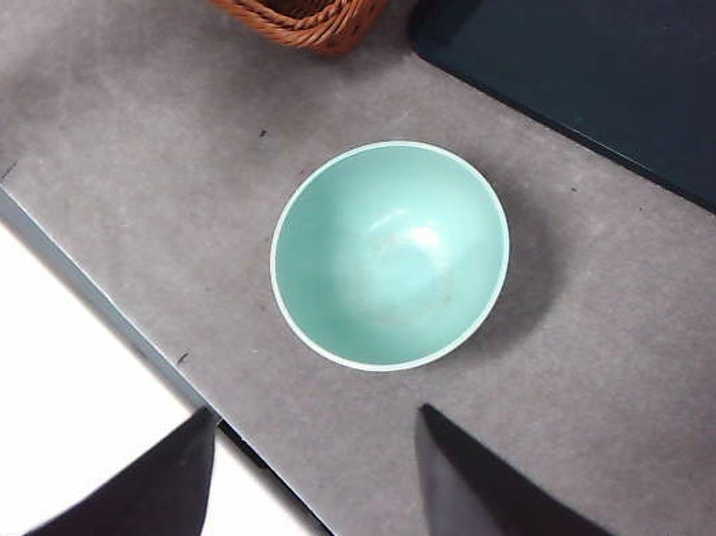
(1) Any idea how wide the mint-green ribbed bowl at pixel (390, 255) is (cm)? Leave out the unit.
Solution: 12.1
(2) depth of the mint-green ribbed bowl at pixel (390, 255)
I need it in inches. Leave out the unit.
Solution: 14.2
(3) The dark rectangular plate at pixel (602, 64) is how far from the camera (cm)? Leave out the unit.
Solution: 35.2
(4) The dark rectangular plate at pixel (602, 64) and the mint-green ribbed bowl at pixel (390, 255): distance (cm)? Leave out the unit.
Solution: 16.1
